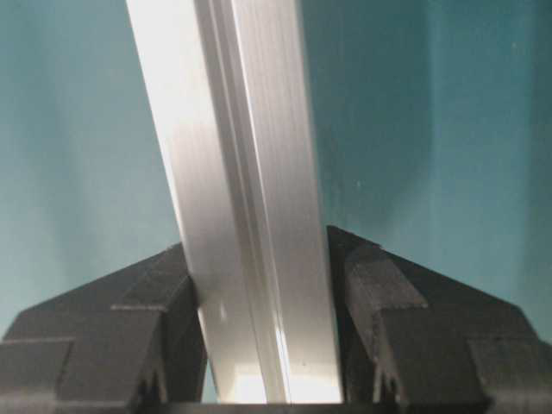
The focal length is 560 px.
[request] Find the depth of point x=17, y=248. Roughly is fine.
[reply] 0.27 metres
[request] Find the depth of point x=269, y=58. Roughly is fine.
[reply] 0.11 metres
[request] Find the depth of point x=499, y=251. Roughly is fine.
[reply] 0.26 metres
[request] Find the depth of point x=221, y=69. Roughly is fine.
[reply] 0.11 metres
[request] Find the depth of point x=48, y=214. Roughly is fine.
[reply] 0.26 metres
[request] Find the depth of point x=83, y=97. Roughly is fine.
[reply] 0.24 metres
